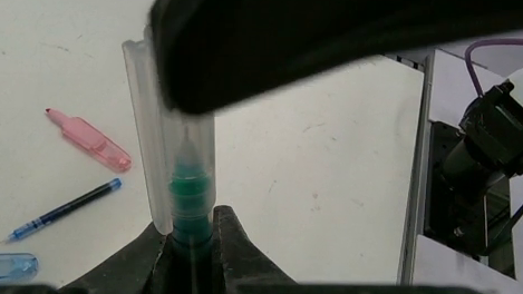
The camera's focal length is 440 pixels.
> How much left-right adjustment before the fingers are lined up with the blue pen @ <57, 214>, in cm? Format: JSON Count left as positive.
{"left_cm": 14.5}
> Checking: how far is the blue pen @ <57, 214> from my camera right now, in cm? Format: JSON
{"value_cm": 41.3}
